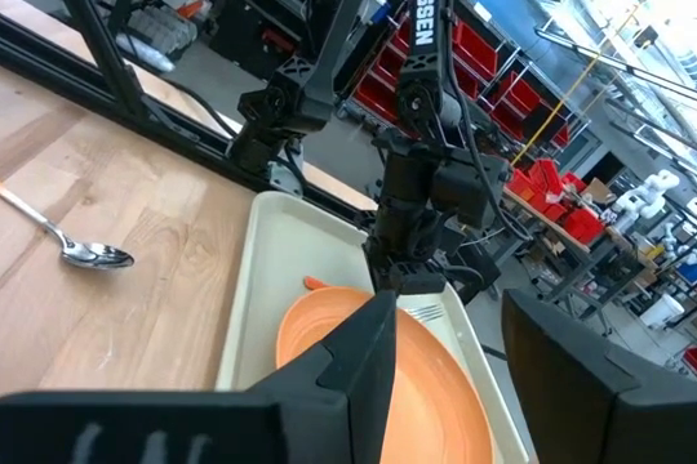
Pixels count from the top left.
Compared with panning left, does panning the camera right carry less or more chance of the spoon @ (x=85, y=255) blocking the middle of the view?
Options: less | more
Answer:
less
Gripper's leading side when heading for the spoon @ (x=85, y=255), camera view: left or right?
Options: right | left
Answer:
left
